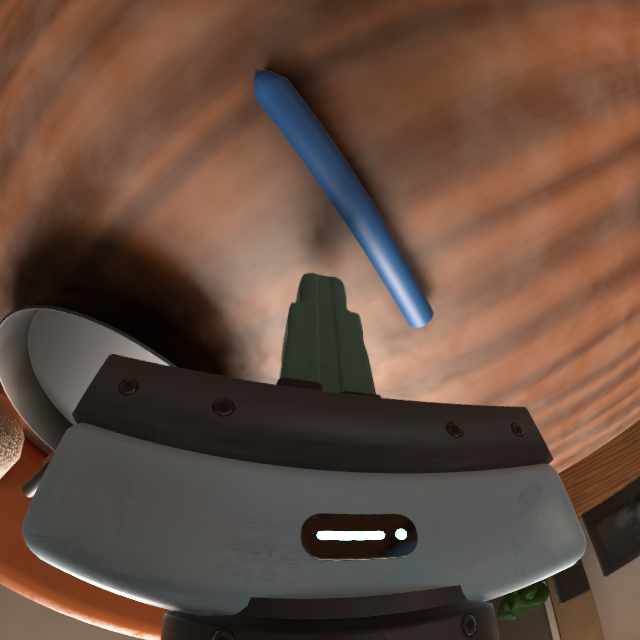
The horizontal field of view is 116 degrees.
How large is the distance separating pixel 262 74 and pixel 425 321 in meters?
0.143

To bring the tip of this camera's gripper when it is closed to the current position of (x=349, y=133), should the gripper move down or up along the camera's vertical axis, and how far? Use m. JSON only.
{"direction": "up", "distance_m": 0.071}

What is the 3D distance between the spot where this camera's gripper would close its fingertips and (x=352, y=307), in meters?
0.031

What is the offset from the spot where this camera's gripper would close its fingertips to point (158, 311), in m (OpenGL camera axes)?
(-0.098, -0.008, -0.023)

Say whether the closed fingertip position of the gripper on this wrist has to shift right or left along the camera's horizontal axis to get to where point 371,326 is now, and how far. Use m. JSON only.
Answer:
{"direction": "right", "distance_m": 0.031}

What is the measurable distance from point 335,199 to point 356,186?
11 mm

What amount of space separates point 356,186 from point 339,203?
0.011m

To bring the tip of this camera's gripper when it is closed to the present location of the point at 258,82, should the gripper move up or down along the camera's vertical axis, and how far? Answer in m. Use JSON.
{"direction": "up", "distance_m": 0.082}

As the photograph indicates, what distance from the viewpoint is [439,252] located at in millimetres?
158

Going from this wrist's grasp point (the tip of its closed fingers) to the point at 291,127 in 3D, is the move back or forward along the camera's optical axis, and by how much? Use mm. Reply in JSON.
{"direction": "back", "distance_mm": 42}

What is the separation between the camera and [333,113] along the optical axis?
11.9 centimetres

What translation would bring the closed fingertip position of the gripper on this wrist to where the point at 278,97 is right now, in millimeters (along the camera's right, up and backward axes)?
(-16, 74, 50)

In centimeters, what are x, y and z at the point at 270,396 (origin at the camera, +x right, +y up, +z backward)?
(-1.0, -1.6, -6.3)

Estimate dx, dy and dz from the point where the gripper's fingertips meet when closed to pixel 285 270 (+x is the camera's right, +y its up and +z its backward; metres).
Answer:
(-0.018, 0.013, -0.011)

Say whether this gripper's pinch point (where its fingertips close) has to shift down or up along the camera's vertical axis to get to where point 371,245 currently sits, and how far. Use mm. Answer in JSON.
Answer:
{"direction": "up", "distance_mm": 21}

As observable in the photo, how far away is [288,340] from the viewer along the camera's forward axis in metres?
0.100

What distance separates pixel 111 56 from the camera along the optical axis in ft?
0.300

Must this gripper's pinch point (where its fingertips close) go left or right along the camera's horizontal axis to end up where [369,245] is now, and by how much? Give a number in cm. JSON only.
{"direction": "right", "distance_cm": 2.3}

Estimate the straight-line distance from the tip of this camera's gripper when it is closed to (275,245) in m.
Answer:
0.033

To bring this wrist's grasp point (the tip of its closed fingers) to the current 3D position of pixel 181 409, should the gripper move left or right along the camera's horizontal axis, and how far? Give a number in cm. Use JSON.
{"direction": "left", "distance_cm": 2.6}
